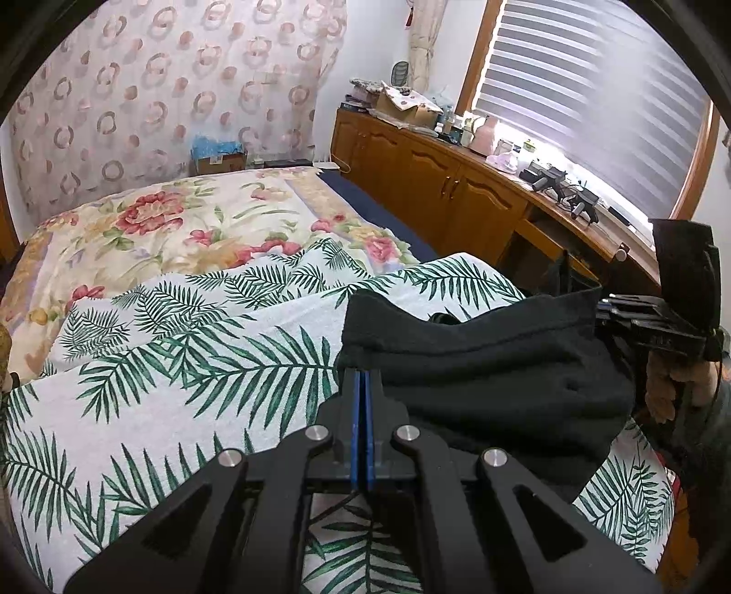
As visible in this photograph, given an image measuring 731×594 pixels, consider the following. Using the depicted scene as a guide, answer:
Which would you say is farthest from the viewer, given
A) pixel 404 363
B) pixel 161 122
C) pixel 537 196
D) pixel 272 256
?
pixel 161 122

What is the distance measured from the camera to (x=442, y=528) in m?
0.042

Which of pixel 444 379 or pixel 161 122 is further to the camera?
pixel 161 122

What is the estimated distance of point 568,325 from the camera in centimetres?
14.3

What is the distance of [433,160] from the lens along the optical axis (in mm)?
1248

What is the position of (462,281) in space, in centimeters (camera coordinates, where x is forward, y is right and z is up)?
(27.9, 10.4, 2.3)

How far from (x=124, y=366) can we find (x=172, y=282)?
0.449 metres

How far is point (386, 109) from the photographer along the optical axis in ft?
4.513

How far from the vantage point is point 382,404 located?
0.307 feet

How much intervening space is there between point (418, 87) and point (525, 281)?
1.436 meters

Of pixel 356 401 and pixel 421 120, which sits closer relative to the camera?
pixel 356 401

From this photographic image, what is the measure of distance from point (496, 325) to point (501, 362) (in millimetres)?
22

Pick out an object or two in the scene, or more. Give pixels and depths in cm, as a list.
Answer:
- black knit garment (494, 366): 13.6 cm
- white palm-leaf printed cloth (183, 379): 14.3 cm
- floral quilted bed (151, 229): 65.3 cm

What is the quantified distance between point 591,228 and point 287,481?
138.9 cm

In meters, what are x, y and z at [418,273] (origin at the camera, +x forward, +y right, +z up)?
(0.268, 0.054, 0.030)

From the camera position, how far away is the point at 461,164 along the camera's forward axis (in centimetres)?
113.1

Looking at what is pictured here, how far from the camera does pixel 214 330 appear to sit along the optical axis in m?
0.173

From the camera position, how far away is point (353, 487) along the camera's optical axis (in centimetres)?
6.4
